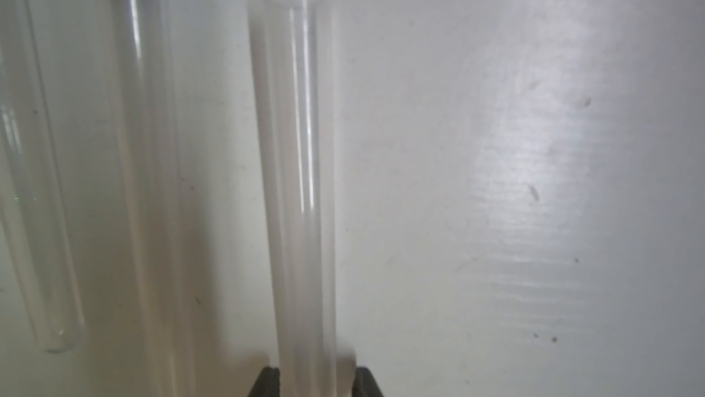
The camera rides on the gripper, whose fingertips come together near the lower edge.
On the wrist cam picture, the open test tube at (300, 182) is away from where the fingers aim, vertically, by 6 centimetres up.
